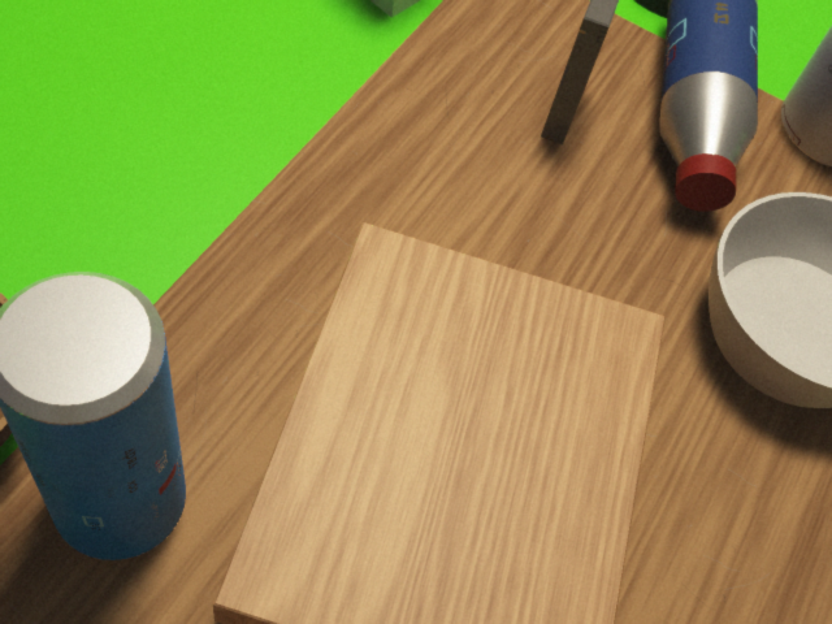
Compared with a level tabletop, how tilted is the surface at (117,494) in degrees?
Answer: 90°
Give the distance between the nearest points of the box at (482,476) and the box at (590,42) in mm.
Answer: 107 millimetres
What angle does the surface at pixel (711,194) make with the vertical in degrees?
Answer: 0°
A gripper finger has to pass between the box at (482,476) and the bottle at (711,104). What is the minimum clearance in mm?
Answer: 80 millimetres
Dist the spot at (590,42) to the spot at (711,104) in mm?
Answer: 76 millimetres
